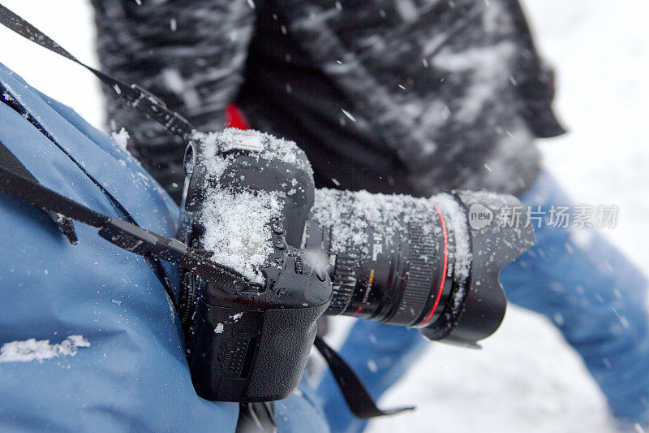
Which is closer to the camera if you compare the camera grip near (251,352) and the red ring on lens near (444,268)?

the camera grip

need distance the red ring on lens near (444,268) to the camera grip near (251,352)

approximately 16 centimeters

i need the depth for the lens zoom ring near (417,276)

approximately 46 centimeters

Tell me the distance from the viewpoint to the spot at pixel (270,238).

approximately 36 centimeters

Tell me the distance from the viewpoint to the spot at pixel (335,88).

approximately 64 centimeters

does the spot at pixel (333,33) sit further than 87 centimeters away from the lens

no

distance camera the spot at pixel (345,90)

approximately 63 centimeters

